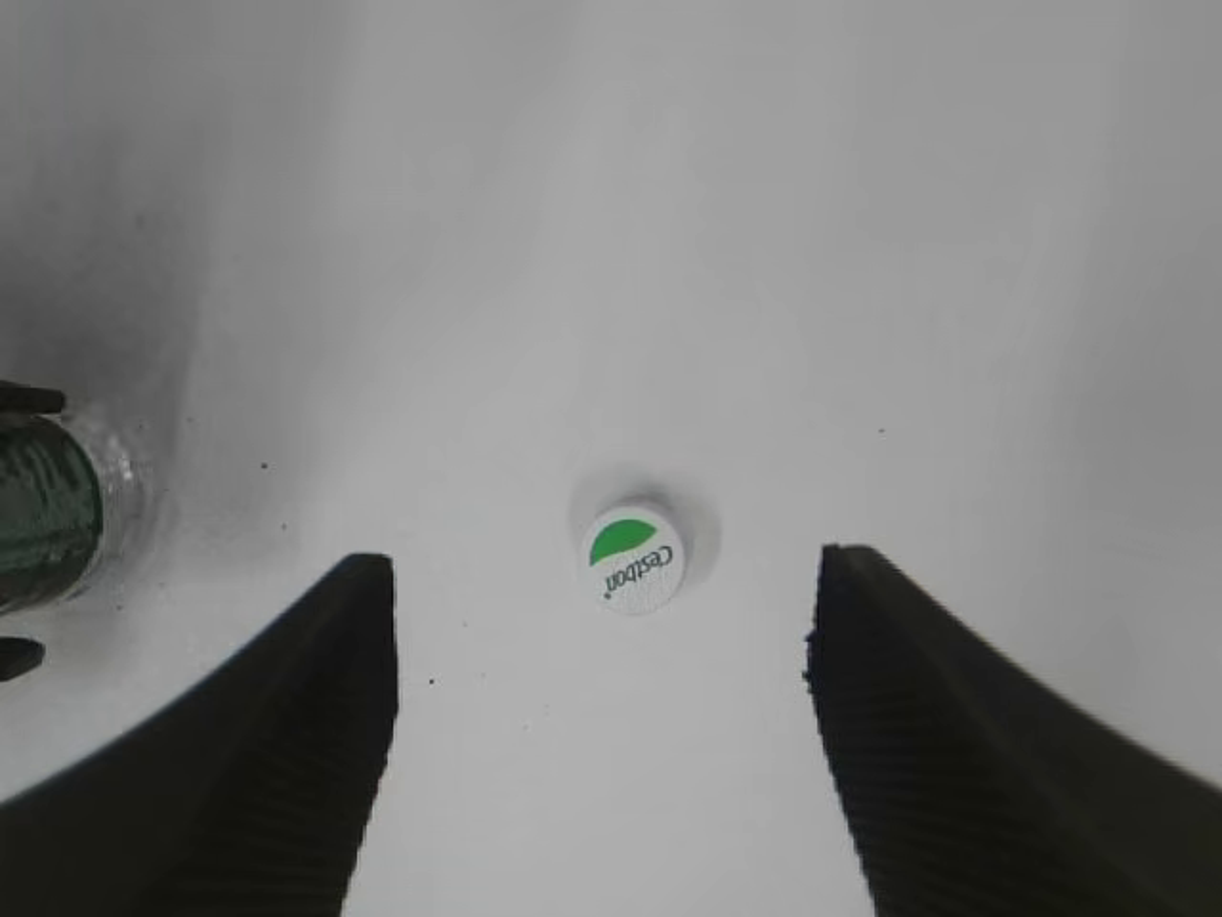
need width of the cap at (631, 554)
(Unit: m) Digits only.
0.029
